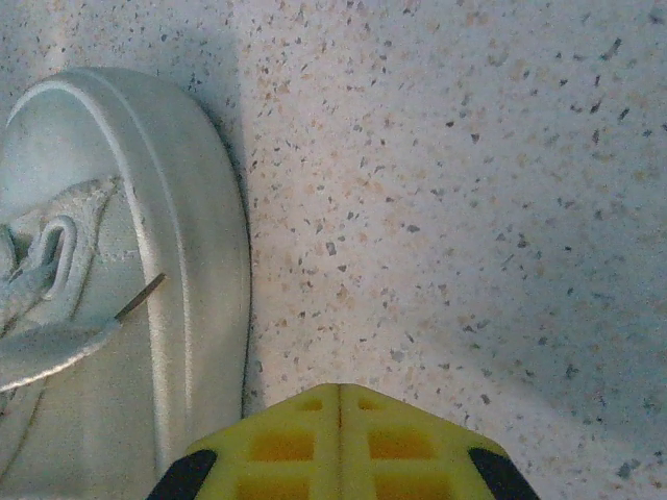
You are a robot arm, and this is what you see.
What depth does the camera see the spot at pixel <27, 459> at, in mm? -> approx. 102 mm
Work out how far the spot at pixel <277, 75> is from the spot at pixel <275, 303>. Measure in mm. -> approx. 82 mm
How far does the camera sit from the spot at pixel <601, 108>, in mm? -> approx. 102 mm
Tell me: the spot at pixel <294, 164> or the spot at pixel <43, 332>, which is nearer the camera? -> the spot at pixel <43, 332>
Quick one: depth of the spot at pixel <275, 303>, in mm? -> approx. 146 mm
